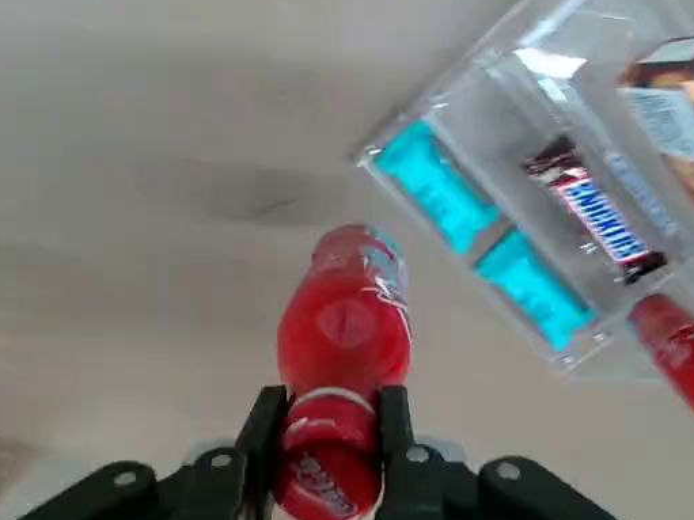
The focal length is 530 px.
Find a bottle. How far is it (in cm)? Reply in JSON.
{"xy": [344, 340], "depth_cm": 16.7}
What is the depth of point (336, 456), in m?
0.12
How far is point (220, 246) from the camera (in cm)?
53.7
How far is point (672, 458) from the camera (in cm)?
59.2
